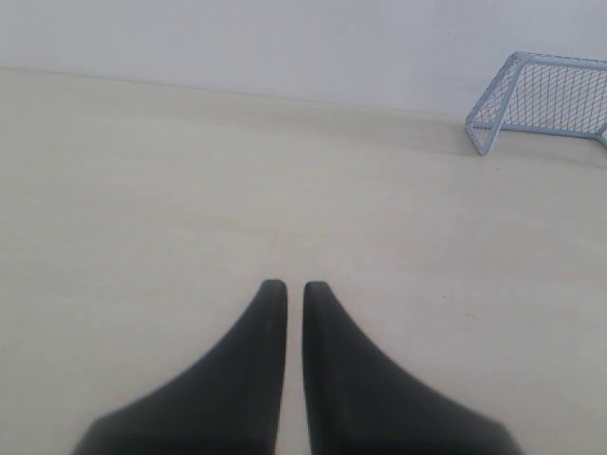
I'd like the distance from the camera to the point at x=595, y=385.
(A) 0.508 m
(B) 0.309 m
(B) 0.309 m
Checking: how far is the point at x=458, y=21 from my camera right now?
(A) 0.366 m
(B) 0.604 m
(B) 0.604 m
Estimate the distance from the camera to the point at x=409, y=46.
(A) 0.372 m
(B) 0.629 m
(B) 0.629 m
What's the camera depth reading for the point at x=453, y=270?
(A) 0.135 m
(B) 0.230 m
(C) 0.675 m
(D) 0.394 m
(D) 0.394 m
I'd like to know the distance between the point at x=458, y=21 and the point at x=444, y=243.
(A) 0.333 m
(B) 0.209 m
(A) 0.333 m
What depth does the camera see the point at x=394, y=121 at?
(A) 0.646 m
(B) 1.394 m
(A) 0.646 m
